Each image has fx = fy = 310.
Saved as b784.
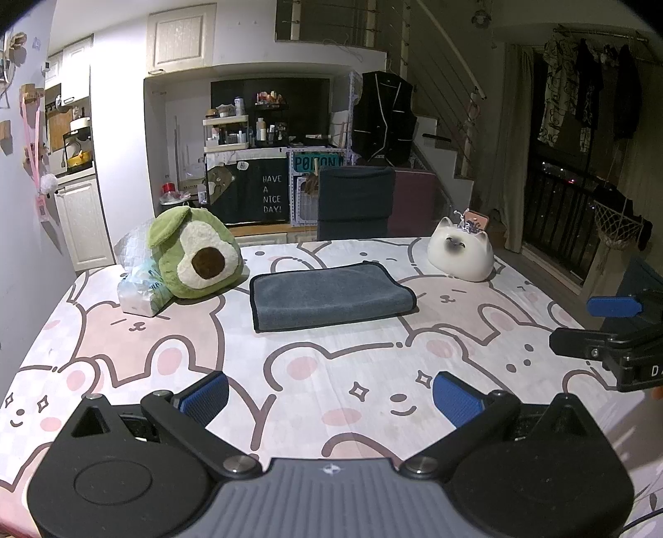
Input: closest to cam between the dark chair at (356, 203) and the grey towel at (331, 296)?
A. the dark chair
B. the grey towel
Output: B
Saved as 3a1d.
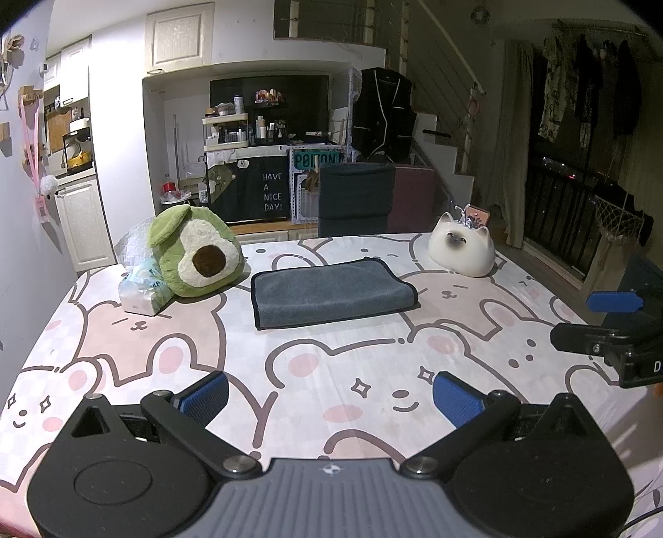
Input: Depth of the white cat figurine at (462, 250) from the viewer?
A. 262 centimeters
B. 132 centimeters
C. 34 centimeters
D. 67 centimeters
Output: D
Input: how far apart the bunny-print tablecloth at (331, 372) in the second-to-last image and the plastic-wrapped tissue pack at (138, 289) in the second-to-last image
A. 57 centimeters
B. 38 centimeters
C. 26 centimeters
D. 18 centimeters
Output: B
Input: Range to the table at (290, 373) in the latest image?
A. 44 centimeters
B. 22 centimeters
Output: A
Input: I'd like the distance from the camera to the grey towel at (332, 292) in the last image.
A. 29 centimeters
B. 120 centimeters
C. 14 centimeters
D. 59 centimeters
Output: D
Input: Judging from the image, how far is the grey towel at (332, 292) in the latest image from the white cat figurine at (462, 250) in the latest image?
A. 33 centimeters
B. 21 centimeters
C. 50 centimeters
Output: A
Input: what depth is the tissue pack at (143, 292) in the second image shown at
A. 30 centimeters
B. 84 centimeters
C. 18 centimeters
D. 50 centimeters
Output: D
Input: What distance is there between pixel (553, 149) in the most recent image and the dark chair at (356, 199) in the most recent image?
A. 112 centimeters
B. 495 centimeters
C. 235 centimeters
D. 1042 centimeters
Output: C
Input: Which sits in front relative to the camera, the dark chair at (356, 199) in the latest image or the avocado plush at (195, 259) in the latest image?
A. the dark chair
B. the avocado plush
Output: B
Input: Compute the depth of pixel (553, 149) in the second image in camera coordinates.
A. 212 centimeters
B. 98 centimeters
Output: A
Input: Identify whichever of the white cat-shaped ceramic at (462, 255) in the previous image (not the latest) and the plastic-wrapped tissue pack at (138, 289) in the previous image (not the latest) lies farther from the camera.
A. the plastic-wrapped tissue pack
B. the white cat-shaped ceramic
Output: B
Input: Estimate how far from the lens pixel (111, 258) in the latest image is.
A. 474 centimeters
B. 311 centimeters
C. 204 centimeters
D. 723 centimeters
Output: C
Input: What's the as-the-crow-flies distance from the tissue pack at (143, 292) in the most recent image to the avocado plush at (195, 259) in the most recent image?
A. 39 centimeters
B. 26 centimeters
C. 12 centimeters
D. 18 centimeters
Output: C
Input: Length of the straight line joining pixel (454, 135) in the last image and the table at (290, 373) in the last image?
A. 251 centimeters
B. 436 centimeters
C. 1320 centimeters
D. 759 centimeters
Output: A
